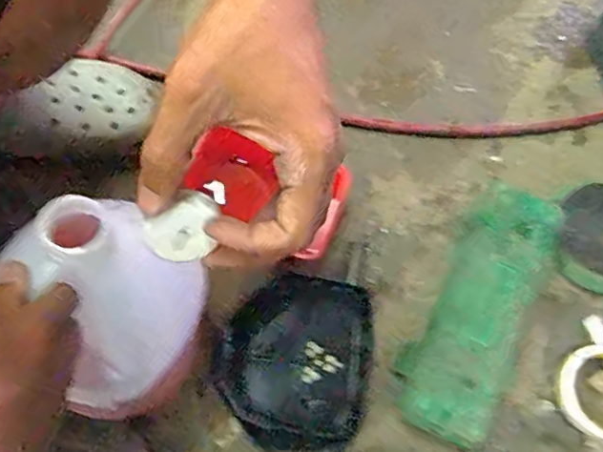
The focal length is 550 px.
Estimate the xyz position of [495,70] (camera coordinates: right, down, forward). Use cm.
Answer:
(26.5, -21.3, 73.9)

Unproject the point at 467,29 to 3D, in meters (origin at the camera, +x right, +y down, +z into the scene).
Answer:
(0.235, -0.278, 0.764)

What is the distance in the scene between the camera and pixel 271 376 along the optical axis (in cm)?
56.9

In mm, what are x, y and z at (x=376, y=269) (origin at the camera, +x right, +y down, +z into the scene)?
(86, 50, 622)

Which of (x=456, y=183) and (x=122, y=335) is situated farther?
(x=456, y=183)

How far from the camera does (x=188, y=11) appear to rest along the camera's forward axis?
2.486ft

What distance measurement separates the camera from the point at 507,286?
0.582 meters

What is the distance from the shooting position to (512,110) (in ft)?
2.316

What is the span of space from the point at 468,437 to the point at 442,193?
278mm

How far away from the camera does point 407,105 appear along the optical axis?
70.1cm

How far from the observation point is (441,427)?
1.734 ft

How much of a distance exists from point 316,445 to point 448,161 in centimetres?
36.7

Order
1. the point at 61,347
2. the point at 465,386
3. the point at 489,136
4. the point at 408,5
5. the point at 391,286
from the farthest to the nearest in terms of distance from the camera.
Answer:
1. the point at 408,5
2. the point at 489,136
3. the point at 391,286
4. the point at 465,386
5. the point at 61,347

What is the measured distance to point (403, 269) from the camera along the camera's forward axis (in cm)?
61.9

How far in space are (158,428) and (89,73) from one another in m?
0.396

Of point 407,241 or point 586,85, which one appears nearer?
point 407,241

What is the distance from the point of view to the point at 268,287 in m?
0.581

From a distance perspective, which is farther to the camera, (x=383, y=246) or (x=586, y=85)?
(x=586, y=85)

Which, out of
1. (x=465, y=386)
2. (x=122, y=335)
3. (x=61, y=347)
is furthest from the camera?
(x=465, y=386)

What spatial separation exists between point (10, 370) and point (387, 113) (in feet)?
1.754

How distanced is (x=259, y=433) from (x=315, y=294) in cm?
15.2

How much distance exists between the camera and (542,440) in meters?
0.561

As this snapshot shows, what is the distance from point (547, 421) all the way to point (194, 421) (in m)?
0.369
